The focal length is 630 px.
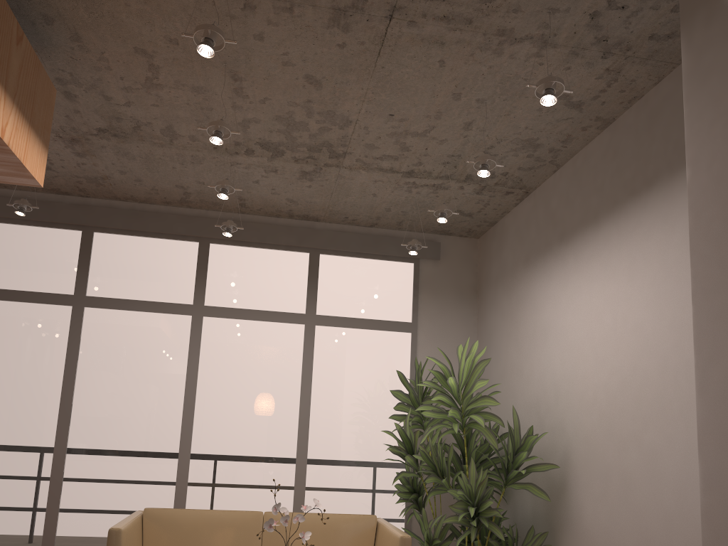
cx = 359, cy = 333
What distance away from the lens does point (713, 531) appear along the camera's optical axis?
6.12 feet

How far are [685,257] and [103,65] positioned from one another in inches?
132

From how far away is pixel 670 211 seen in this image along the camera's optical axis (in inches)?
130

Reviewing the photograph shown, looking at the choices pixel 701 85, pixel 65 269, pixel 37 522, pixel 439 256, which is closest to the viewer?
pixel 701 85

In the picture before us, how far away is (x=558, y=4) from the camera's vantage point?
2920 millimetres

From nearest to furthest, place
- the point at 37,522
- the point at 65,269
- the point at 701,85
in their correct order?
the point at 701,85 → the point at 37,522 → the point at 65,269

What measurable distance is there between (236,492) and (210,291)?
1.81m

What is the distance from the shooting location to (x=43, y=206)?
18.2ft

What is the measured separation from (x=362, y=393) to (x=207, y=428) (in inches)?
56.0

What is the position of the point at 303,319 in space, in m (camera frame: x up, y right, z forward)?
(0.13, -0.52, 5.82)

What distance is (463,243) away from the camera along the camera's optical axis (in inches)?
245

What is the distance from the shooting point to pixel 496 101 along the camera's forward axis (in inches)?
148

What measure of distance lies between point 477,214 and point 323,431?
239 cm

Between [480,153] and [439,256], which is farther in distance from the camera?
[439,256]

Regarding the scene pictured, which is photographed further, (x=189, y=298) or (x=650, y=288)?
(x=189, y=298)

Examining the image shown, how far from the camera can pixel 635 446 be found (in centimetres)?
345

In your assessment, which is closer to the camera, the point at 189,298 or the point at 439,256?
the point at 189,298

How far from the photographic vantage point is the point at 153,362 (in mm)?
5539

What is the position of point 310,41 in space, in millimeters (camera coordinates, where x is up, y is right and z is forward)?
(1531, -256, 3285)

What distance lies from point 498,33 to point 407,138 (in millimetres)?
1197

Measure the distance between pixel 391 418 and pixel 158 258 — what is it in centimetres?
255

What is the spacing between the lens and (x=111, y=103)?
13.2 feet

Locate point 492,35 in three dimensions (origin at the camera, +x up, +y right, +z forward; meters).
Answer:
(1.50, 0.67, 3.16)
